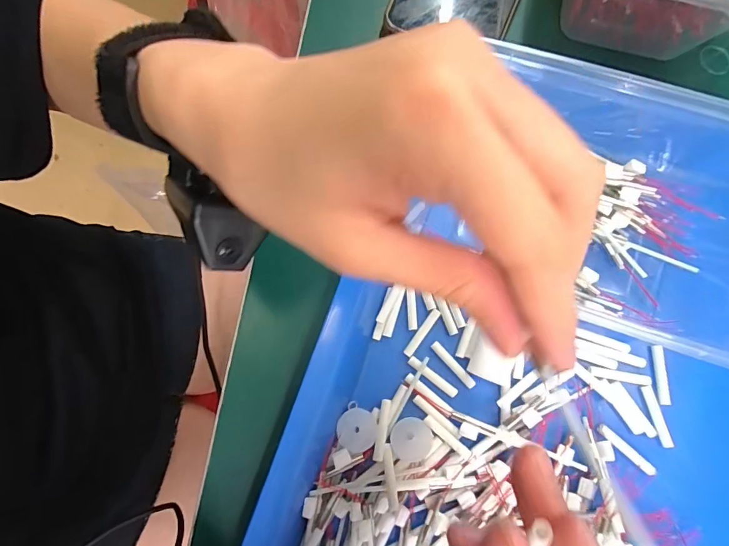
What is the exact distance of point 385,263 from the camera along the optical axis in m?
0.114

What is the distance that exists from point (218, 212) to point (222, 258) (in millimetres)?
22

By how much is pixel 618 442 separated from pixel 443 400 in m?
0.089

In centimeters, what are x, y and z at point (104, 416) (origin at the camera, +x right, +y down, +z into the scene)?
(-22.1, 12.2, 35.2)

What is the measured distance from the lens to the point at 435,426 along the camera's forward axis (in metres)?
0.217

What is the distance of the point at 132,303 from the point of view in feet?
1.380

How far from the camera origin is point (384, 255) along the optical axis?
0.112 m

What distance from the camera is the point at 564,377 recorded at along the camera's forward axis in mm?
220

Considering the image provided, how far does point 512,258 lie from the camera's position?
9.3 cm

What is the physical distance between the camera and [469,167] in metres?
0.084

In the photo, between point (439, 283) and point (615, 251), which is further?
point (615, 251)

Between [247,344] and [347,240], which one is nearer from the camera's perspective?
[347,240]

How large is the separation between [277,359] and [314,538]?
0.307 ft

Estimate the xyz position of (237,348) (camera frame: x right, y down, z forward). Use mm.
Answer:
(-74, 44, 241)

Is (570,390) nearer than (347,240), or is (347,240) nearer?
(347,240)

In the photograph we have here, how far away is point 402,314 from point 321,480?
0.096 metres

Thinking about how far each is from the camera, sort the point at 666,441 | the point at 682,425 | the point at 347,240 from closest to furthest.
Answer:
the point at 347,240
the point at 666,441
the point at 682,425

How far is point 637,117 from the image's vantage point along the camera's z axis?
0.234 metres

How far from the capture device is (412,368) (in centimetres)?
22.6

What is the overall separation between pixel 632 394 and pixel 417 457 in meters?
0.118

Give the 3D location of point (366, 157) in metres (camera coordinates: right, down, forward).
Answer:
(0.000, -0.025, 0.089)

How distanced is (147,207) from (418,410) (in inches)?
16.08

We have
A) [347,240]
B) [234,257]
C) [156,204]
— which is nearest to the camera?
[347,240]
